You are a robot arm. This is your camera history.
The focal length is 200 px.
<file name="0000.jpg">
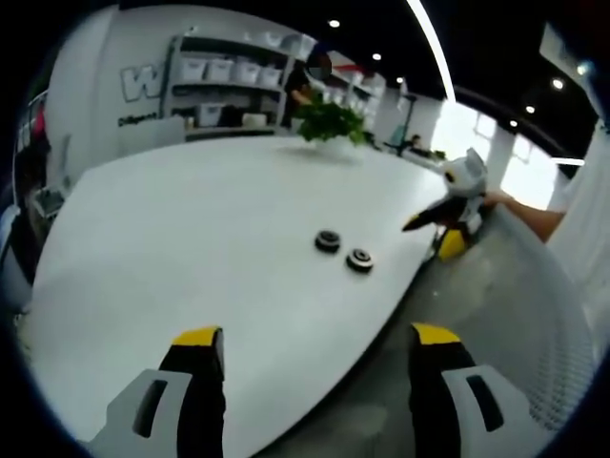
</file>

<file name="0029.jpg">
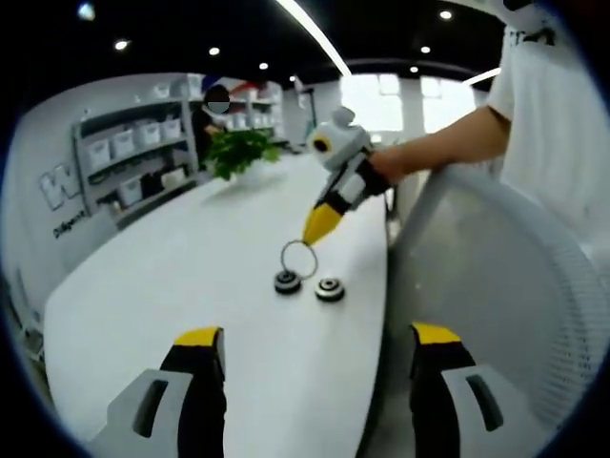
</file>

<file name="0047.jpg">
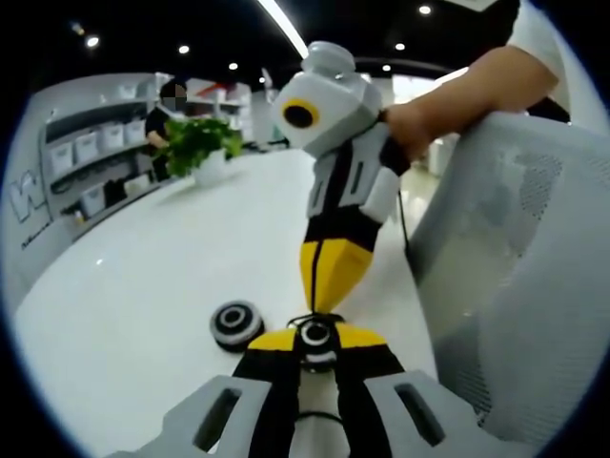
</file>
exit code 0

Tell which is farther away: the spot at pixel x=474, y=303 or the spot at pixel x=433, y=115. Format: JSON {"estimate": "spot at pixel x=433, y=115"}
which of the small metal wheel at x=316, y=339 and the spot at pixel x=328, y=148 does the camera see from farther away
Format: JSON {"estimate": "spot at pixel x=328, y=148"}
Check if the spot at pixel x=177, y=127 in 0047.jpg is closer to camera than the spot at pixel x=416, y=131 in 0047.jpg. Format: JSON {"estimate": false}
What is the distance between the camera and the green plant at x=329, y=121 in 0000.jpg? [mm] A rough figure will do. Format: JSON {"estimate_mm": 794}
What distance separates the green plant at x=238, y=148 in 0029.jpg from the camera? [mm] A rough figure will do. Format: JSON {"estimate_mm": 765}
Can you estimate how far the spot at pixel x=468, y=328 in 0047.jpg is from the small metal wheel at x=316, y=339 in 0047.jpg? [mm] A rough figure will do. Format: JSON {"estimate_mm": 122}
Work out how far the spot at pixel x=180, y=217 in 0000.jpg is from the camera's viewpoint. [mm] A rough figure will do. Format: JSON {"estimate_mm": 331}
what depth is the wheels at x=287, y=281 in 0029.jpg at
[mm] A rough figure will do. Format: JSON {"estimate_mm": 296}
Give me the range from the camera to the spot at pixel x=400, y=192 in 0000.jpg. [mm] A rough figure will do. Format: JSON {"estimate_mm": 718}
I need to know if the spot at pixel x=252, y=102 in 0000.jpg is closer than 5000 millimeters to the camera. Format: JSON {"estimate": true}
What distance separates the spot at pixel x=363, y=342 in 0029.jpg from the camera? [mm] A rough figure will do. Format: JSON {"estimate_mm": 212}
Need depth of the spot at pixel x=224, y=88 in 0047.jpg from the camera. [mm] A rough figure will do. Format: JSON {"estimate_mm": 3015}
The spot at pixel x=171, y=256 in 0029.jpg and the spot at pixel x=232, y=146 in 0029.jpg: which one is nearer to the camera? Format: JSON {"estimate": "spot at pixel x=171, y=256 in 0029.jpg"}
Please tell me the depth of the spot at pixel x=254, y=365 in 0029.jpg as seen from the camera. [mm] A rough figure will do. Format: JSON {"estimate_mm": 196}
